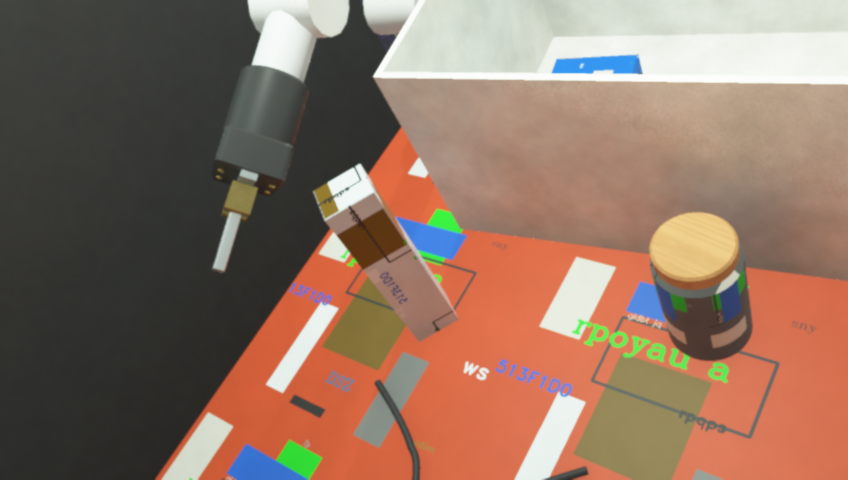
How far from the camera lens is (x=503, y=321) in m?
0.73

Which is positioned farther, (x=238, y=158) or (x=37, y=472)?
(x=37, y=472)

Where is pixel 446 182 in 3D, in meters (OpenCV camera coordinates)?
(0.022, -0.056, 0.750)

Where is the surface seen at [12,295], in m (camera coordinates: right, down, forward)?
(-0.482, 0.065, 0.896)

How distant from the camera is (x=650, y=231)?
2.224 feet

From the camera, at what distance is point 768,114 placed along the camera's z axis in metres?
0.51

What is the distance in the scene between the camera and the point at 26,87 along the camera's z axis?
0.86 meters

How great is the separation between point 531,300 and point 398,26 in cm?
32.7

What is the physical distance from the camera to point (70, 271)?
94.6 cm

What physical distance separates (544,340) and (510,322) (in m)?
0.04

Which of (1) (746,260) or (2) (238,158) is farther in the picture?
(1) (746,260)

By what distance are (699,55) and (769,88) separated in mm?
360

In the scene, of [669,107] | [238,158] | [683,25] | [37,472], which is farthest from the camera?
[37,472]

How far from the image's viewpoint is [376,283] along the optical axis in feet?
2.21

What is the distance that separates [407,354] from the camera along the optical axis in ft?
2.44

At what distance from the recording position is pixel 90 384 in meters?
1.00

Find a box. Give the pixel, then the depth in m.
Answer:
[385,252], 0.651 m

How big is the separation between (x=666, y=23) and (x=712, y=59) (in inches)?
2.80
